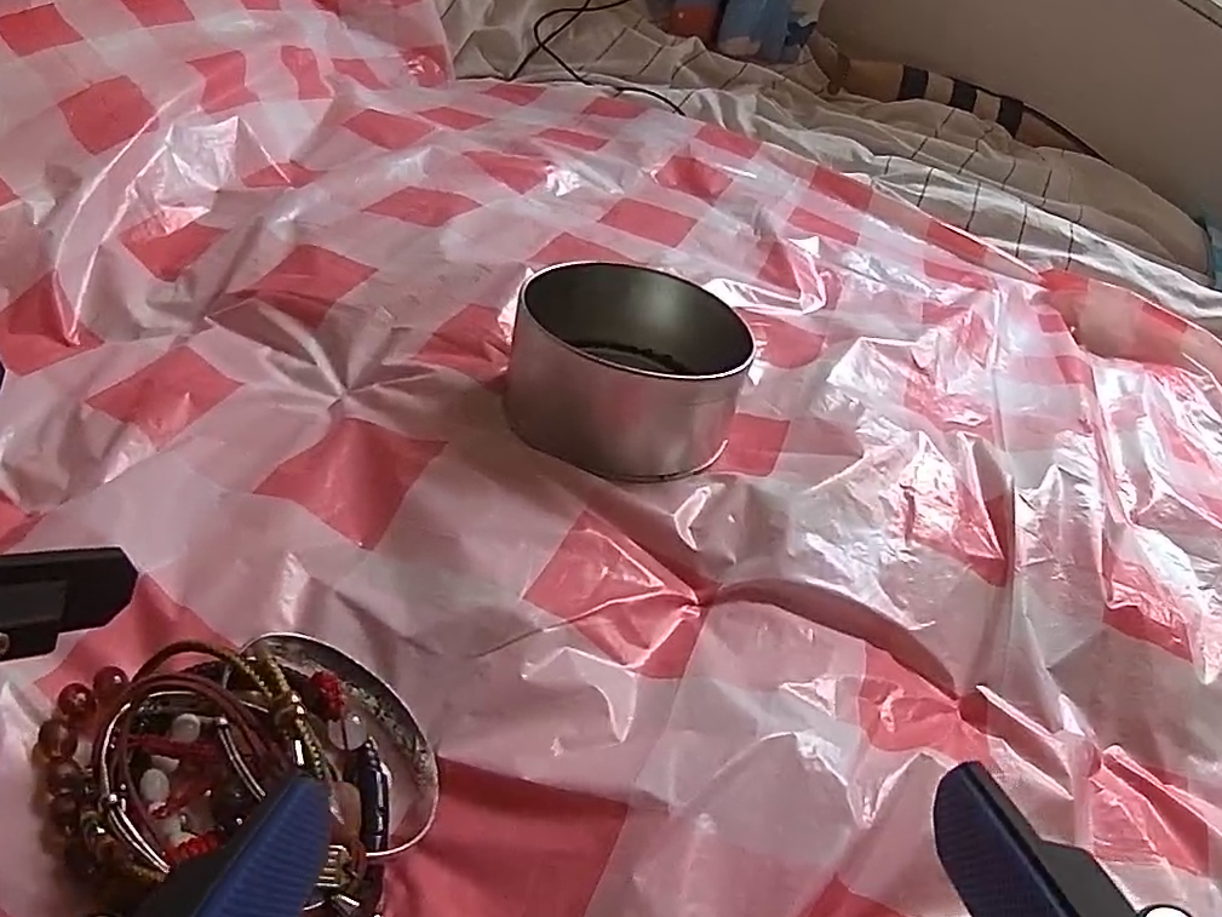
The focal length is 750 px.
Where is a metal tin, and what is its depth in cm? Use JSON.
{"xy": [638, 324], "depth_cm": 33.4}
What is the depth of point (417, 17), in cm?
58.0
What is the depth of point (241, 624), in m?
0.204
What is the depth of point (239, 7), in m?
0.401
